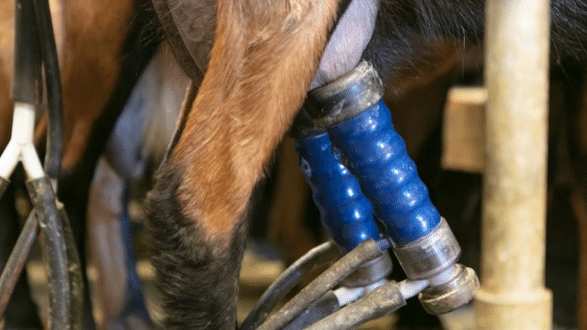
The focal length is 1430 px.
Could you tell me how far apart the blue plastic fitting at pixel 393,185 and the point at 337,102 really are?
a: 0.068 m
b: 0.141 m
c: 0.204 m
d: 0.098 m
a
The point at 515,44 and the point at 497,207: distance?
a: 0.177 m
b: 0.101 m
b
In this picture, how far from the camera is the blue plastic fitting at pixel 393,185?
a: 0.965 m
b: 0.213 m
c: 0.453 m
a
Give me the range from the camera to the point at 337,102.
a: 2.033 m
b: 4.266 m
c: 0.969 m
c
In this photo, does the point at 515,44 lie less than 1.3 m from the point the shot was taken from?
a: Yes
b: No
a
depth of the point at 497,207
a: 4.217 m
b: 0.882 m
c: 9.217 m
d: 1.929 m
b
